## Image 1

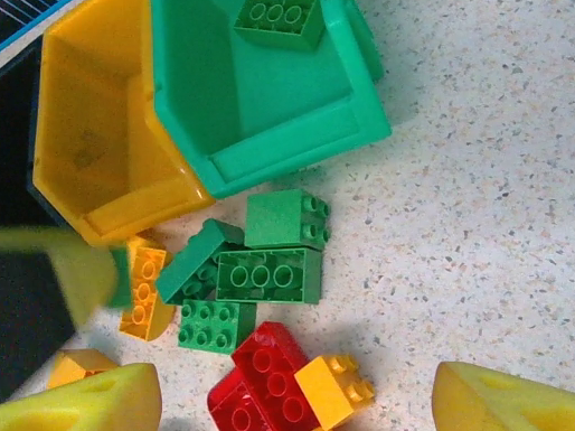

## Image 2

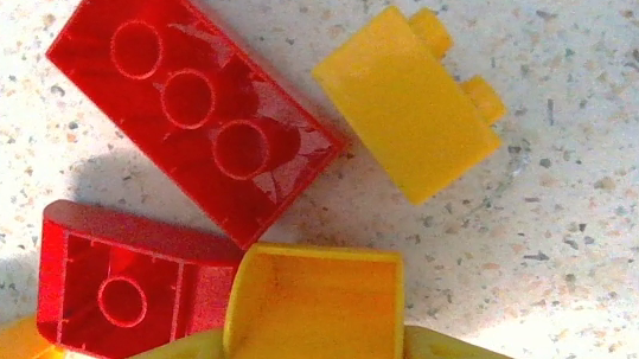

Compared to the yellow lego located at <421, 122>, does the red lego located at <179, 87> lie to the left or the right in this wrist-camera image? Left.
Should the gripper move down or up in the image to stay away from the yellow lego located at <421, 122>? Down.
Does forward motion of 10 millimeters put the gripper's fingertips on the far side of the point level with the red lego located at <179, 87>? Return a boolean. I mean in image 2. False
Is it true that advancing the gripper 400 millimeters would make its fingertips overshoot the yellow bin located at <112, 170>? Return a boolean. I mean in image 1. True
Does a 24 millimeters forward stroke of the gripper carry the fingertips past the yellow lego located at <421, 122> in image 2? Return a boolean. True
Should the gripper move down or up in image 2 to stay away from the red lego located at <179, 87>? Down.
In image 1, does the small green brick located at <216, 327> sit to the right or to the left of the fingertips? Left.
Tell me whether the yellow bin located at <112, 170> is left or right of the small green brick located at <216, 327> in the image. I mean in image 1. Left.
